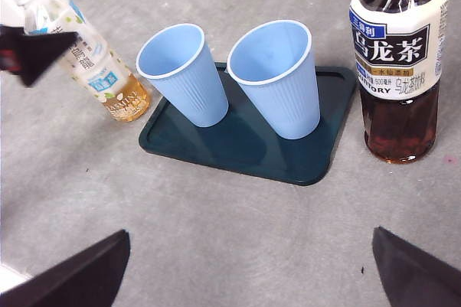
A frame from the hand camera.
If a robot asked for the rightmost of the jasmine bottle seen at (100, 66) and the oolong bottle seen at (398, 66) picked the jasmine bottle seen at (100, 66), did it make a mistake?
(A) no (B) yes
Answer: B
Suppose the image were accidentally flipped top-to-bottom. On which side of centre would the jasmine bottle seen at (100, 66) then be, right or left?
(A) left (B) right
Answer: A
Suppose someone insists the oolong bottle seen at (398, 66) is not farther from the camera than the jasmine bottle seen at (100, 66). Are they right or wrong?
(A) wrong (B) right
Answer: B
